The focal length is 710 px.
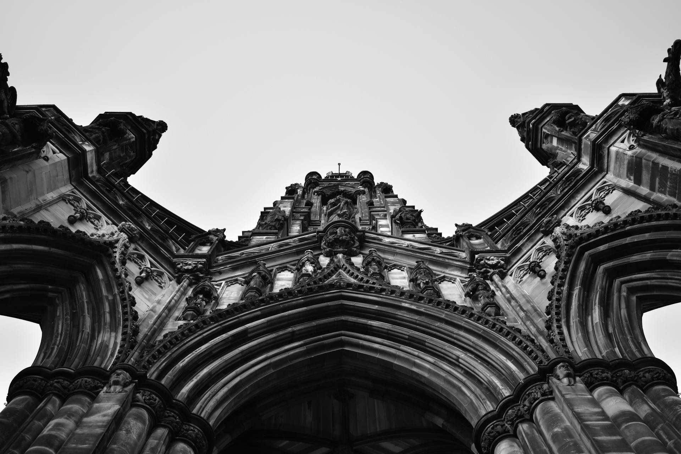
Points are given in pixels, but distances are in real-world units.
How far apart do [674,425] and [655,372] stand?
1.11 meters

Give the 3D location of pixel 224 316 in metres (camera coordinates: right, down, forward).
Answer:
(-1.88, 1.45, 11.46)

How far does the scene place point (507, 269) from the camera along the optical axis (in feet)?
45.9

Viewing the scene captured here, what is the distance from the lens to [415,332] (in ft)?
37.3

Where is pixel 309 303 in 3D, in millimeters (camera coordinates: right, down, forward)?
(-530, 1315, 12195)

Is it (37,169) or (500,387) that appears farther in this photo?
(37,169)

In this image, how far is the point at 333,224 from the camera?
16359mm

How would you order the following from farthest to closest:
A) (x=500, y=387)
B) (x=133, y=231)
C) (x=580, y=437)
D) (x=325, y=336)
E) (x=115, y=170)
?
(x=115, y=170) → (x=133, y=231) → (x=325, y=336) → (x=500, y=387) → (x=580, y=437)

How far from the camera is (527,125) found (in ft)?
77.8

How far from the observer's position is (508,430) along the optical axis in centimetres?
900

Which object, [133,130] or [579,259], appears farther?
[133,130]

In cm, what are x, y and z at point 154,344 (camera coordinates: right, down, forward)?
(-279, 176, 1059)

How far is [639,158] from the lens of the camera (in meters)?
13.4

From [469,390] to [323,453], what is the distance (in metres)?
3.76

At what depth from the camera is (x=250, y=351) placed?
1108cm

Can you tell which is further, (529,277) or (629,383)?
(529,277)

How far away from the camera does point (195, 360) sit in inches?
412

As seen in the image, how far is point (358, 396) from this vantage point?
12414 mm

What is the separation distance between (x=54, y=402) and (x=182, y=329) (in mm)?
2478

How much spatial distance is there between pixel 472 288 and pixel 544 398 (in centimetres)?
422

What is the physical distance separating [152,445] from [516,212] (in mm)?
13012

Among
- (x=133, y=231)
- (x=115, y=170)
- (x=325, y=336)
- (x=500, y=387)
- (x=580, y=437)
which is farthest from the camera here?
(x=115, y=170)

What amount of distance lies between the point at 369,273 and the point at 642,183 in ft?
17.7
